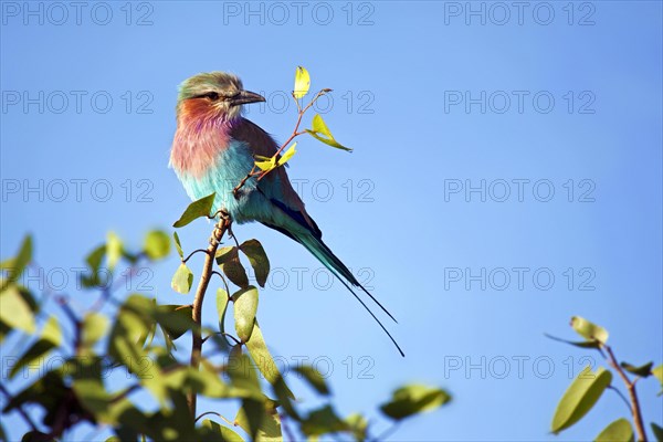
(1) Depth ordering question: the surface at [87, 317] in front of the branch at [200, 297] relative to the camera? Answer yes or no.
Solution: yes
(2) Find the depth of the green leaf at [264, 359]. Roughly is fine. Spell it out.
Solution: one hundred twenty-six centimetres
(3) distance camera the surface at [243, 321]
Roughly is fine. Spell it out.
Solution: one hundred twenty-eight centimetres
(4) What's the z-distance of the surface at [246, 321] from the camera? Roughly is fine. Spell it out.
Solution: one hundred twenty-eight centimetres
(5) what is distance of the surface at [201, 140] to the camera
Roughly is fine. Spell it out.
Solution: one hundred eighty-eight centimetres
